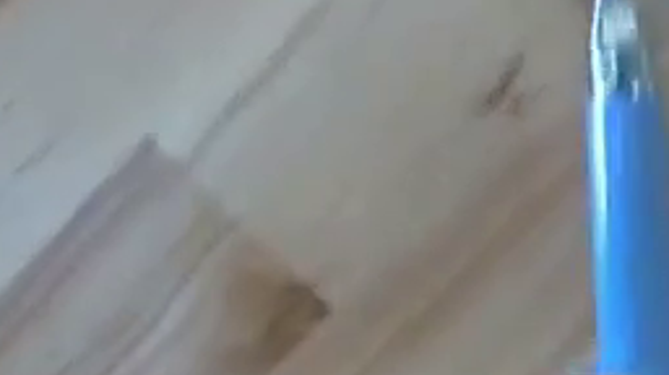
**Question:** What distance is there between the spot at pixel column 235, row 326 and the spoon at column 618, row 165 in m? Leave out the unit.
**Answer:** 0.078

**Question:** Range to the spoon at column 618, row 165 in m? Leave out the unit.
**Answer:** 0.149

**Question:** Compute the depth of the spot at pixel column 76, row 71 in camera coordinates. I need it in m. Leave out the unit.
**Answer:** 0.168

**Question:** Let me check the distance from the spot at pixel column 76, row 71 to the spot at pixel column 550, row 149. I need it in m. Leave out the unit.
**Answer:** 0.086

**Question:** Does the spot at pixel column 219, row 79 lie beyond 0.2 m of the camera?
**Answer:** no

